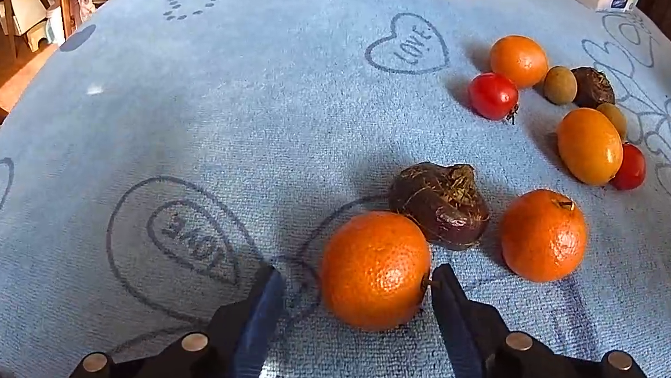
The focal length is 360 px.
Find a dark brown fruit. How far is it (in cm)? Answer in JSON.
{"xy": [442, 213], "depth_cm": 12.6}
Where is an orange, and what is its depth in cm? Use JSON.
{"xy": [375, 269], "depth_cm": 10.3}
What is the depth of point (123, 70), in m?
0.196
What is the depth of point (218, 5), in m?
0.254
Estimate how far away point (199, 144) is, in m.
0.167
